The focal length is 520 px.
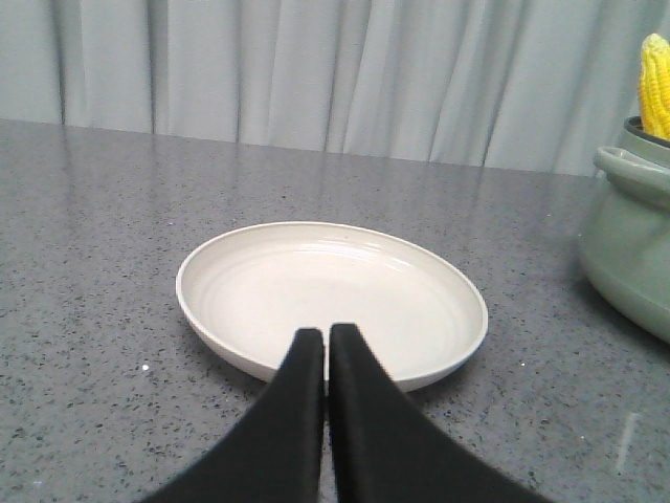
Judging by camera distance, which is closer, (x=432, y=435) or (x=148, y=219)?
(x=432, y=435)

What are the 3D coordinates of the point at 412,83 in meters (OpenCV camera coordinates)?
(0.127, -0.211, 0.745)

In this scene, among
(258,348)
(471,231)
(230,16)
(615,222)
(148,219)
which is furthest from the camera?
(230,16)

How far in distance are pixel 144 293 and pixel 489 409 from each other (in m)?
0.230

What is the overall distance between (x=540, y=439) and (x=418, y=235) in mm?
259

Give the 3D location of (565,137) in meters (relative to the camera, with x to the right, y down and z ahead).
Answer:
(0.362, -0.139, 0.784)

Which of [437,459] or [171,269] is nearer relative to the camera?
[437,459]

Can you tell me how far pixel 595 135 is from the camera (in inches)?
30.95

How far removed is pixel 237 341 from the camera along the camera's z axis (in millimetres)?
301

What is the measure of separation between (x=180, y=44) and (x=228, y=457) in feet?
2.322

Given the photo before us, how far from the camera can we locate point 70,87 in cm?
72.8

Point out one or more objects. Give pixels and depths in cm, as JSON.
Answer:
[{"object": "white plate", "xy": [242, 272], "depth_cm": 36.9}]

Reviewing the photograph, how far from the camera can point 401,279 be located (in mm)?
387

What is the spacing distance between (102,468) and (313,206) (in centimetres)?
35.8

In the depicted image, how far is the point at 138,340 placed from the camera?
0.309 metres

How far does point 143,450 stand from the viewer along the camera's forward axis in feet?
0.776

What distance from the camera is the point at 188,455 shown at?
0.236 m

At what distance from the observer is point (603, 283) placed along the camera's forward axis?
0.382 meters
